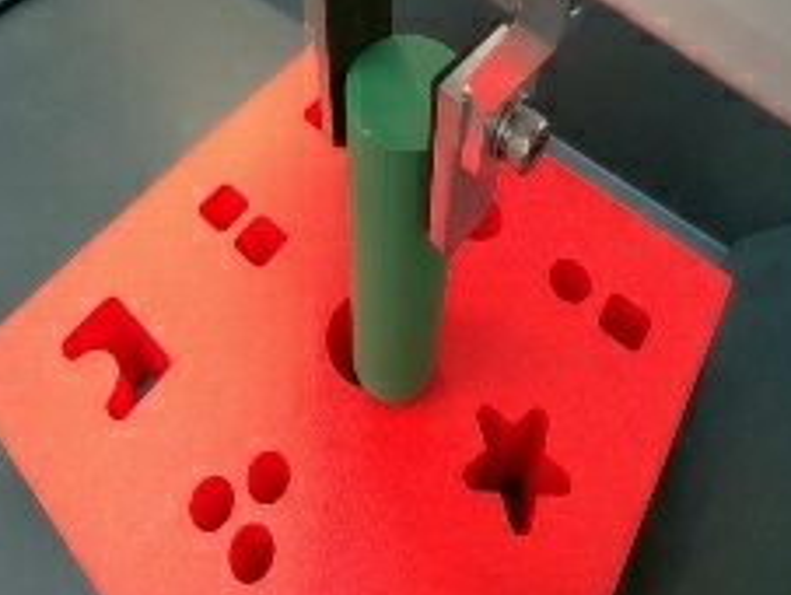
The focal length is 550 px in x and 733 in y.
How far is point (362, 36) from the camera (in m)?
0.140
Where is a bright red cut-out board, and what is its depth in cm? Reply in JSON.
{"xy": [264, 530], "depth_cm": 18.5}
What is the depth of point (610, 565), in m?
0.179
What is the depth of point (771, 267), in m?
0.267
